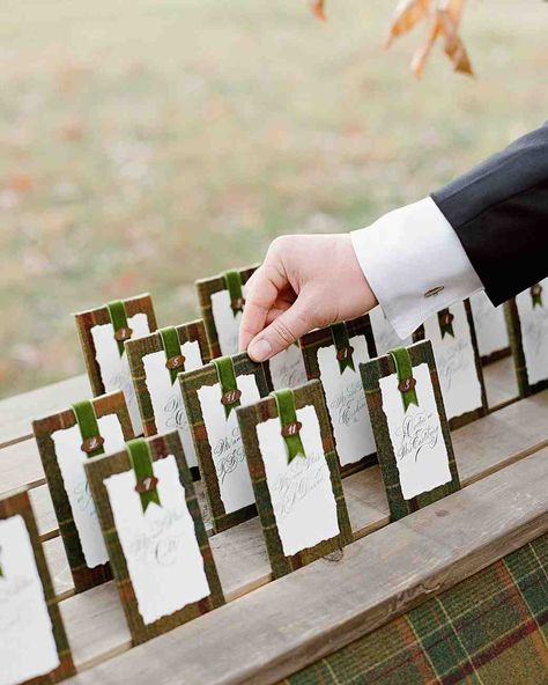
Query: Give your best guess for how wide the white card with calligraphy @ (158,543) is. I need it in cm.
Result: 5.4 centimeters
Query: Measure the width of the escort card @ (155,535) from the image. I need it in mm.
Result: 71 millimeters
